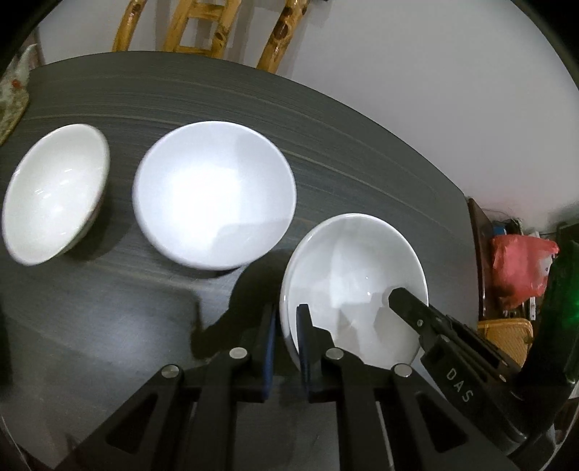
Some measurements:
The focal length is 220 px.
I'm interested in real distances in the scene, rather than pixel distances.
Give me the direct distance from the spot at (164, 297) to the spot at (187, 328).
3cm
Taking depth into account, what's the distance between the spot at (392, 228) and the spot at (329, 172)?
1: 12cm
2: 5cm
1
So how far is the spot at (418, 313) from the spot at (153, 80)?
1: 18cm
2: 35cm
2
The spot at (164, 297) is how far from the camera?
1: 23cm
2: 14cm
2
